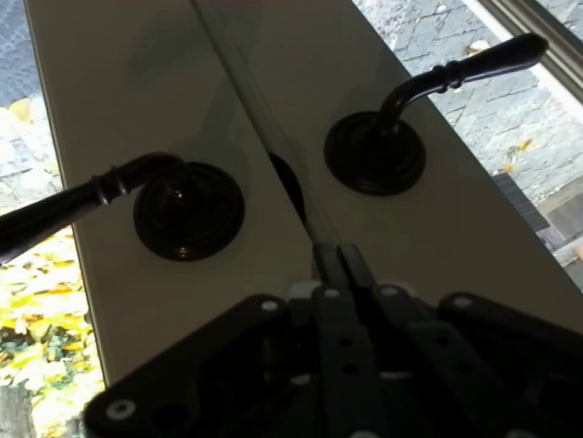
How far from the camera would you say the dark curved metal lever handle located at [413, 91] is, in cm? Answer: About 26.7 cm from the camera.
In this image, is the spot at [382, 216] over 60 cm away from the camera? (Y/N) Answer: N
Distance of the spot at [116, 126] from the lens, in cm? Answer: The depth is 31.5 cm.
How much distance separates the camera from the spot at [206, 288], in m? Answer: Looks like 0.257 m.
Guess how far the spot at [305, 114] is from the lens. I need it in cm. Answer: The depth is 32.9 cm.
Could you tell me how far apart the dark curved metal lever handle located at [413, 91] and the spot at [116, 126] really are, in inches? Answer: About 8.0 in apart.
